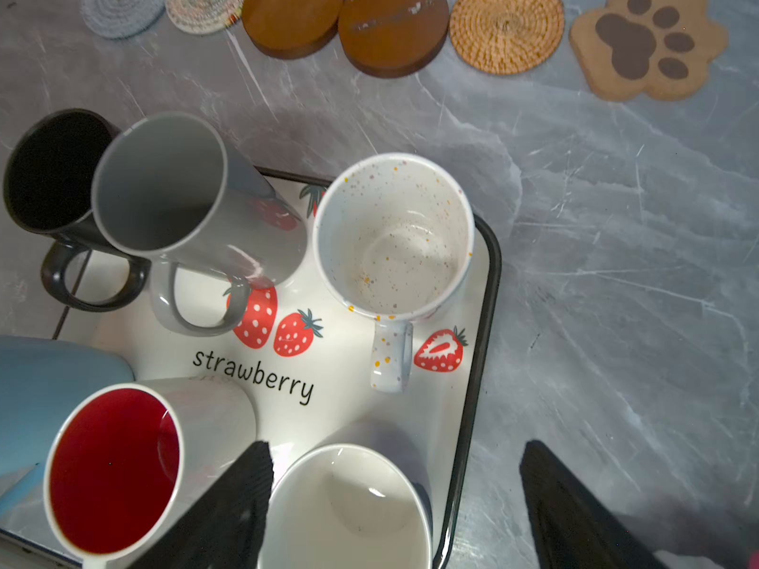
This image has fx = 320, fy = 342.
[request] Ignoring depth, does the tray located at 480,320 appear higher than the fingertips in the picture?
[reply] Yes
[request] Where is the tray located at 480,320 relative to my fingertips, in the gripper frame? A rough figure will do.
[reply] Right: 6 centimeters, down: 5 centimeters, forward: 14 centimeters
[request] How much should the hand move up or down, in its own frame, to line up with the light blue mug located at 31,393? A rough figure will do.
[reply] Down: 6 centimeters
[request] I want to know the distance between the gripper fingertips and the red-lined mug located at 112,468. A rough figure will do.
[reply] 24 centimeters
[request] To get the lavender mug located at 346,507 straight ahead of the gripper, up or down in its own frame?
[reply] Down
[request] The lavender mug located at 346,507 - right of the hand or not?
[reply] No
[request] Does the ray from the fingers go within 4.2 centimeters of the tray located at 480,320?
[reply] No
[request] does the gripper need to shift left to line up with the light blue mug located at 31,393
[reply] Yes
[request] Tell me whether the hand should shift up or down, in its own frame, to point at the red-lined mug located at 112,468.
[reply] Down
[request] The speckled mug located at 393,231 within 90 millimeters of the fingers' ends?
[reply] No
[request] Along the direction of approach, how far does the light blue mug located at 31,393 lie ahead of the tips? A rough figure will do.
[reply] 9 centimeters
